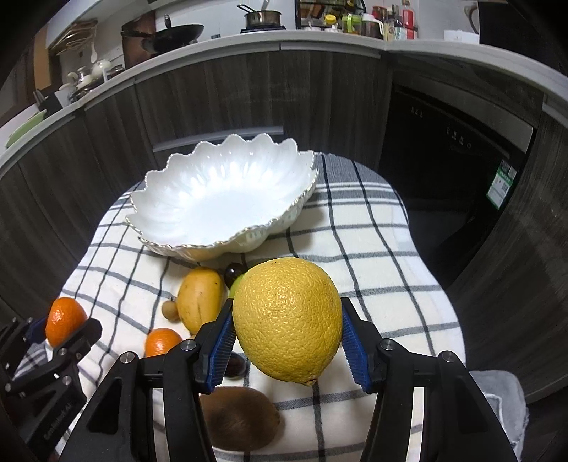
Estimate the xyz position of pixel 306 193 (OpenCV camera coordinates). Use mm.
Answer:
(23, -61, 252)

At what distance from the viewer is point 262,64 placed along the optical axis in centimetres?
56.2

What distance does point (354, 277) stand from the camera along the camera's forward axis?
241mm

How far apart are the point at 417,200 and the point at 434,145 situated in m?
0.188

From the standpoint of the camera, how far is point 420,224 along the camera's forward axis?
57.1 cm

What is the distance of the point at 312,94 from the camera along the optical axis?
0.651m

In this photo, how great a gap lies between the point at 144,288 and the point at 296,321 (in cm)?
24.8

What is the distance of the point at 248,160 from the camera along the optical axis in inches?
15.02

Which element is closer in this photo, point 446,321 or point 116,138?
point 446,321

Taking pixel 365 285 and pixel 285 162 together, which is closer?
pixel 365 285

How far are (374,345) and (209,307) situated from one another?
0.164 meters

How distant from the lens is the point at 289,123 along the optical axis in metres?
0.743

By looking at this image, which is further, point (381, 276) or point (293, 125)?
point (293, 125)

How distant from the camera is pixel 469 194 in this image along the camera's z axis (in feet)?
1.098

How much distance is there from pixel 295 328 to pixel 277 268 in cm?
2.7

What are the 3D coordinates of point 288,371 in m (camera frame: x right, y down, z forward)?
(0.000, 0.050, 0.077)

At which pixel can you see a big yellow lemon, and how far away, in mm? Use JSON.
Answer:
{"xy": [287, 319], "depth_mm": 78}

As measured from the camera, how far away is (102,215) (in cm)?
84.7
